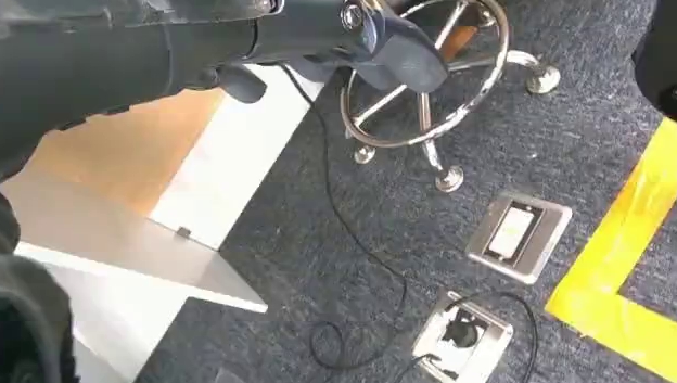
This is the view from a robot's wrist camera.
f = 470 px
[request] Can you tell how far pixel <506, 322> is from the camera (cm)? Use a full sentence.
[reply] From where the picture was taken, pixel <506, 322> is about 62.7 centimeters away.
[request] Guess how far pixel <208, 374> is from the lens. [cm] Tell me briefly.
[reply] Pixel <208, 374> is at a depth of 93.4 centimeters.
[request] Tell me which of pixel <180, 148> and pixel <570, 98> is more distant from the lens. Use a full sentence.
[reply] Ranking pixel <180, 148> and pixel <570, 98> by depth, the farther comes out as pixel <180, 148>.
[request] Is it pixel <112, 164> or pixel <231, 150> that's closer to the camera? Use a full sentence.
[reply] The nearer to the camera, of pixel <112, 164> and pixel <231, 150>, is pixel <112, 164>.
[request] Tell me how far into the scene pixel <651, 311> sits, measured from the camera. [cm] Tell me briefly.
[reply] The camera depth at pixel <651, 311> is 53.5 centimeters.
